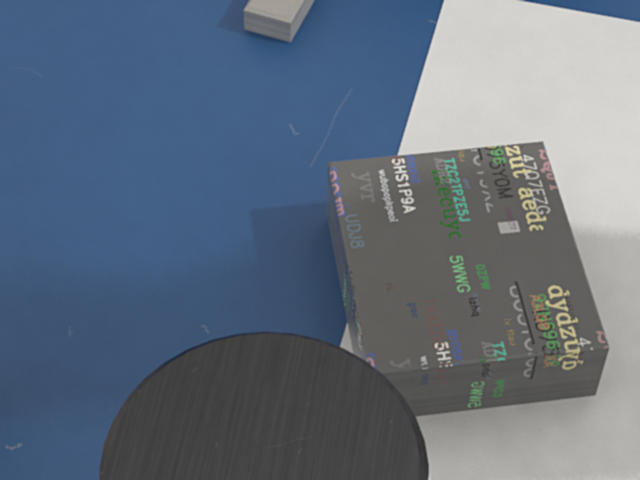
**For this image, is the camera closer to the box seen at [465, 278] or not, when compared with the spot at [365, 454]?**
No

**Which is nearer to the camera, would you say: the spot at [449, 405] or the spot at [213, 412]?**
spot at [213, 412]

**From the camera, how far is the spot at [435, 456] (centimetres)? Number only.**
44.4

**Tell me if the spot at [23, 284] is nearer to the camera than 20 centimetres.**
No

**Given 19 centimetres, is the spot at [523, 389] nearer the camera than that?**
No

